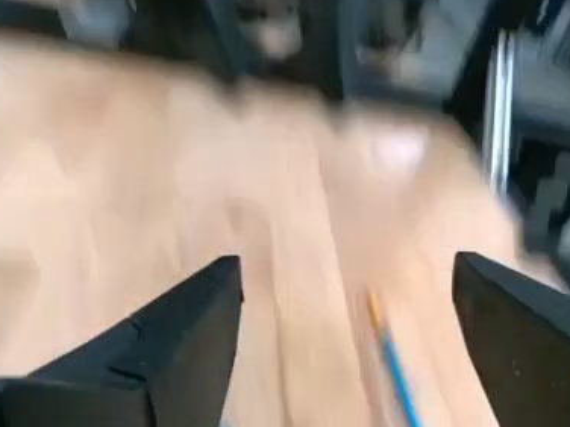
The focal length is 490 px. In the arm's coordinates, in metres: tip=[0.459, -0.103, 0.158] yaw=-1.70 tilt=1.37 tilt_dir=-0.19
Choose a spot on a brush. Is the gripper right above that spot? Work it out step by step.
Brush: at (393, 370)
Where the gripper would land: below the picture
Offset right in the picture ≈ 0.089 m
Offset up in the picture ≈ 0.101 m
Picture right, in the arm's axes = (cos(yaw), sin(yaw)) = (cos(-1.70), sin(-1.70)) = (-0.129, -0.992)
Picture up, in the arm's axes = (-sin(yaw), cos(yaw)) = (0.992, -0.129)
Move = offset right × picture right + offset up × picture up = 0.089 × (-0.129, -0.992) + 0.101 × (0.992, -0.129) = (0.089, -0.101) m
Goal = tip + move = (0.459, -0.103) + (0.089, -0.101) = (0.548, -0.204) m
Distance to move = √(0.089² + (-0.101)²) = 0.135 m
Lined up (within 0.02 m)? 0.135 ≥ 0.02, so no
